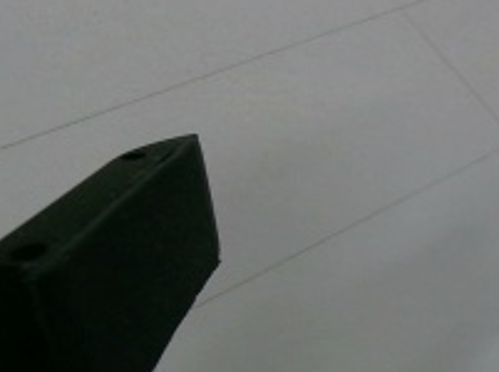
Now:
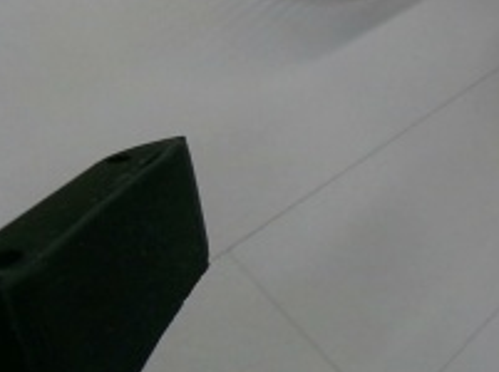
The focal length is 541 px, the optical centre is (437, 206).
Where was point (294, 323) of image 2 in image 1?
[448, 62]
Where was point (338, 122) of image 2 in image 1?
out of view
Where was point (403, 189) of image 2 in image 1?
out of view
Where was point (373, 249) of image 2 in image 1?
out of view
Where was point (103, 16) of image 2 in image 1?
out of view
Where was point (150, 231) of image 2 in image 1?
on the gripper
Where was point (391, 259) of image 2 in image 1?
out of view
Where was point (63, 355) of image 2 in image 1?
on the gripper
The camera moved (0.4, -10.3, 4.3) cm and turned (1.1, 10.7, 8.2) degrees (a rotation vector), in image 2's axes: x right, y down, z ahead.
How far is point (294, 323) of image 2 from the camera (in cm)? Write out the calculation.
In image 1: (448, 62)
Lens distortion: small
With the camera's turn undone = (448, 62) rotated by (-1.1, -10.7, -8.2) degrees = (326, 78)
Disparity in y = 78 - 323 = -245 px
Pixels from centre = 78 - 206 = -128 px
Depth = (focal length * move down - pixels from centre * move ahead) / disparity = (541 * (-10.3) - (-128) * 4.3) / (-245) = (-5572.3 - (-550.4)) / (-245) = -5021.9 / (-245) = 20.5 cm
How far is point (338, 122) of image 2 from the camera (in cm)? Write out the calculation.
In image 1: out of view, so can't triangulate
Depth by eye ~ 26.3 cm
